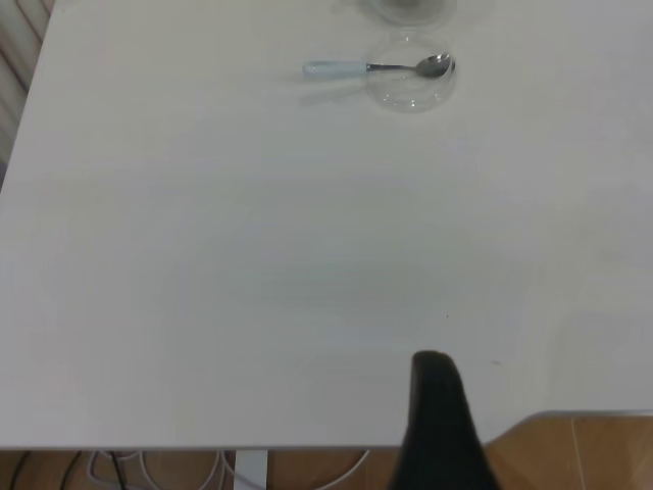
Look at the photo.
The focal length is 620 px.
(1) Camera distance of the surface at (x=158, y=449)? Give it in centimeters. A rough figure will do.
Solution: Depth: 45 cm.
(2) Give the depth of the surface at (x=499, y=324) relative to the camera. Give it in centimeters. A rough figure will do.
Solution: Maybe 48 cm.
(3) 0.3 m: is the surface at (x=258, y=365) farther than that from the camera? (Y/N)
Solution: Y
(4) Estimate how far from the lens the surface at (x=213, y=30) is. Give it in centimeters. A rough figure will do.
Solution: 62 cm or so.
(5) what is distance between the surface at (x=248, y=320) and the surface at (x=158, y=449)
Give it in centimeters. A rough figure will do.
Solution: Approximately 11 cm.
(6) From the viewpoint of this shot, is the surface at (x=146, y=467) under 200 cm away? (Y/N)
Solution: Y
